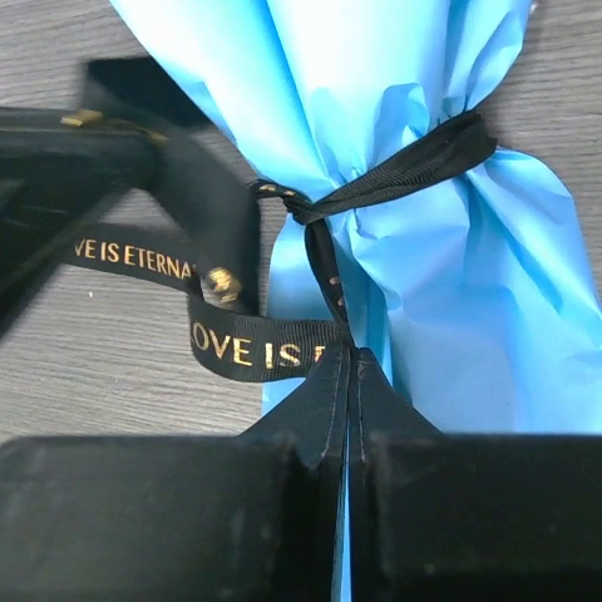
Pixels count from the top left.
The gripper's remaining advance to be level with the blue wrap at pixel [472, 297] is 0.024 m.
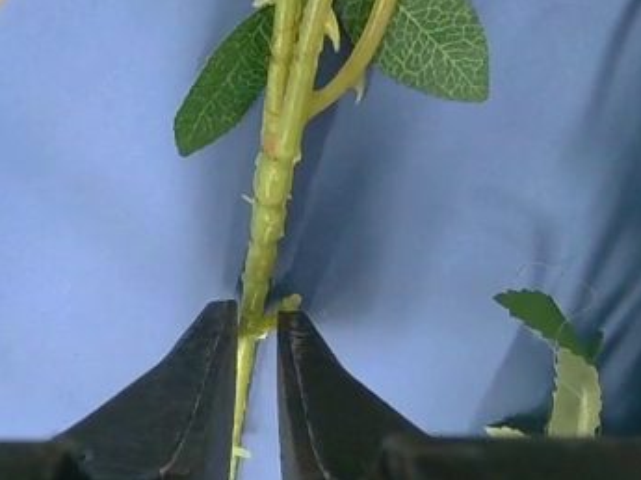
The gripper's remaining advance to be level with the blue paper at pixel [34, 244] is 0.015 m.
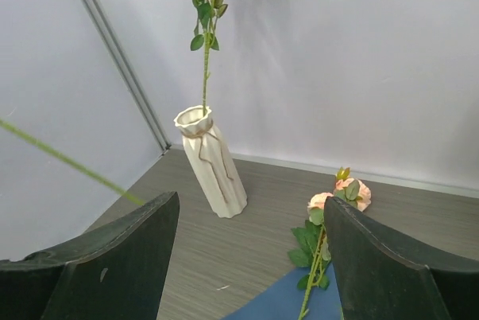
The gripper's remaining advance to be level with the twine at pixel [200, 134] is 0.314 m.
